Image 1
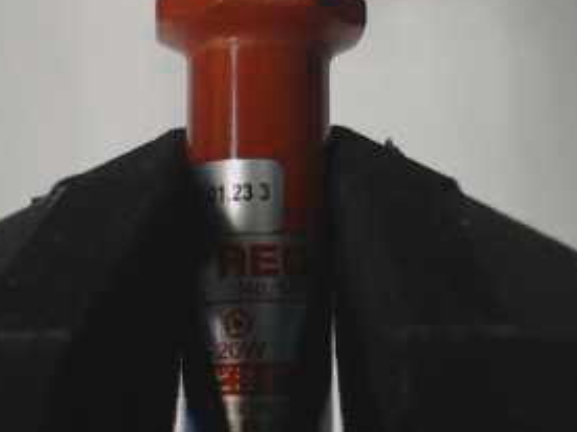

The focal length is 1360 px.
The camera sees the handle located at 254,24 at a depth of 148 mm.
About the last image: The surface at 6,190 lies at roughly 240 mm from the camera.
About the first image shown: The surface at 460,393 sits 81 mm from the camera.
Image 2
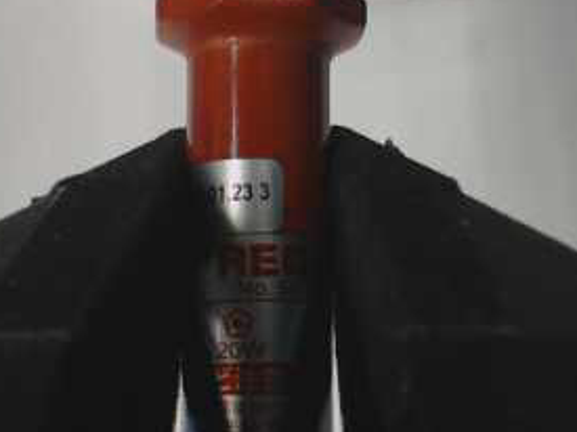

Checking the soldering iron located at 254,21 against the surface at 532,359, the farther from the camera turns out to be the soldering iron located at 254,21.
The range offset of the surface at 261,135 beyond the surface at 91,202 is 30 mm.
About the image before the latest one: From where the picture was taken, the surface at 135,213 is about 115 mm away.
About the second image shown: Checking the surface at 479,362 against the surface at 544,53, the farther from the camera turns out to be the surface at 544,53.
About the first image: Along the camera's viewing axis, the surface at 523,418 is 78 mm out.
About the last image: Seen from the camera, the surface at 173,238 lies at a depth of 136 mm.
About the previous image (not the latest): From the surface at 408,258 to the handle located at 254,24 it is 52 mm.
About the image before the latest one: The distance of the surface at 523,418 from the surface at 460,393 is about 4 mm.
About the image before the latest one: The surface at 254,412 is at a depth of 145 mm.
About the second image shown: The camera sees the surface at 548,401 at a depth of 79 mm.
